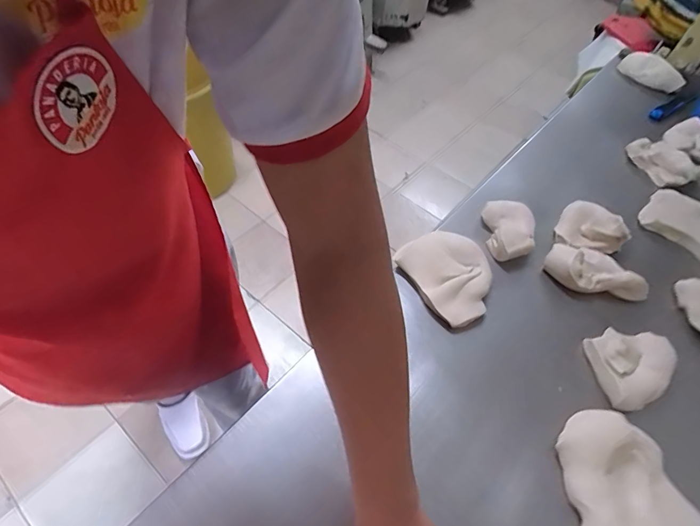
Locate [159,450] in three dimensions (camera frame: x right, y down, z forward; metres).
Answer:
(-0.567, 0.556, 1.180)

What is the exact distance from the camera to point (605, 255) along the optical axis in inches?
26.59

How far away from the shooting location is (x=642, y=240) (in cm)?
77.0

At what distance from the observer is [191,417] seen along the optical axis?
1.213 metres

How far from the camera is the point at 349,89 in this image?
0.771ft

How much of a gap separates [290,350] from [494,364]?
0.952 m

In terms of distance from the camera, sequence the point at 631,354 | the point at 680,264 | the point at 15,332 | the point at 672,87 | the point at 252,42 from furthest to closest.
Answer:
the point at 672,87, the point at 680,264, the point at 631,354, the point at 15,332, the point at 252,42

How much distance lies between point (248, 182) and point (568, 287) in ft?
3.716

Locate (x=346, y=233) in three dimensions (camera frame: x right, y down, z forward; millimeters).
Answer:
(-3, -23, 308)

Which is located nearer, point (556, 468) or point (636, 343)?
point (556, 468)

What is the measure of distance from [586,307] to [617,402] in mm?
167

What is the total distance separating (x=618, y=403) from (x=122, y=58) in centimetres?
66.3

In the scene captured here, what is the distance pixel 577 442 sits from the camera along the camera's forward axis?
1.647 feet

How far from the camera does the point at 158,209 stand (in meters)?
0.325

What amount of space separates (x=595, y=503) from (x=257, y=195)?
1.281m

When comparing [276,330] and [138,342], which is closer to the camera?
[138,342]

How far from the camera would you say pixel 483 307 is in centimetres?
60.9

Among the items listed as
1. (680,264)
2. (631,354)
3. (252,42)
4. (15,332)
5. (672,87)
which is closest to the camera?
(252,42)

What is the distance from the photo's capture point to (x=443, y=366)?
1.950 ft

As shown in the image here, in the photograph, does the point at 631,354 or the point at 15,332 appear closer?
the point at 15,332

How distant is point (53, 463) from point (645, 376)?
1579 millimetres

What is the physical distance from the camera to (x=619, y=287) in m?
0.658

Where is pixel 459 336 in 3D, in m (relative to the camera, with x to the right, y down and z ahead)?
(0.170, 0.114, 0.619)
